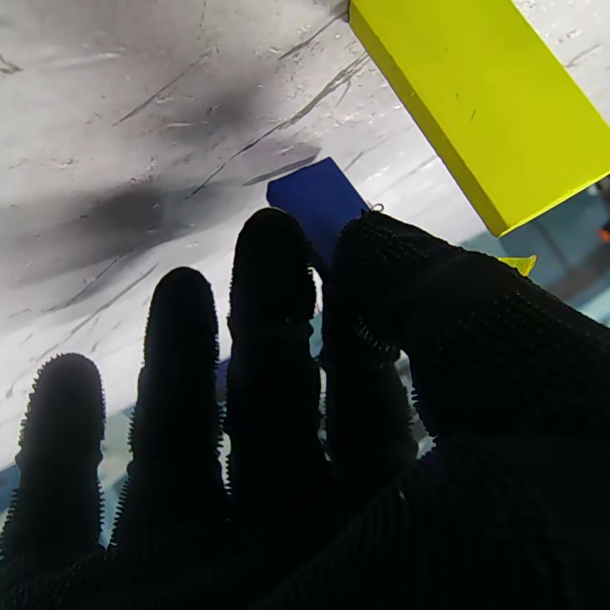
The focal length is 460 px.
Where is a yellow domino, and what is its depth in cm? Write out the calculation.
Position in the image: (521, 136)
Edges: (420, 127), (543, 44)
Size in the image = √((543 - 420)² + (127 - 44)²) = 148 px
Physical size ≈ 2.1 cm
Depth = focal length × physical size / size in the image = 460 × 2.1 / 148 = 6.5 cm
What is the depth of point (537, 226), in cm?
81.8
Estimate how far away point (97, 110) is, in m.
0.065
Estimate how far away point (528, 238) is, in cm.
80.6
